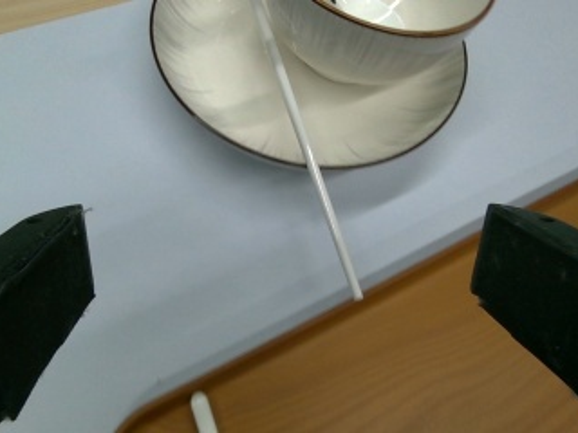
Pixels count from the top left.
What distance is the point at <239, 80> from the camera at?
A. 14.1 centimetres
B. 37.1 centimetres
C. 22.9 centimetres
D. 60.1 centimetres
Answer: C
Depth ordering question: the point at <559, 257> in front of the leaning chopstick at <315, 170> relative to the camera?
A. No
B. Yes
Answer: B
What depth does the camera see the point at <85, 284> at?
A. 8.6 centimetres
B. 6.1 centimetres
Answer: A
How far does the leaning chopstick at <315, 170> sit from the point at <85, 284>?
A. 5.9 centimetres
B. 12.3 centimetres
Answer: B
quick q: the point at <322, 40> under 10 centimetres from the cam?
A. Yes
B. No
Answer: B
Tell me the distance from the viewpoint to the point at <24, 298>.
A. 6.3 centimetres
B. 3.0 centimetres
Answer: A
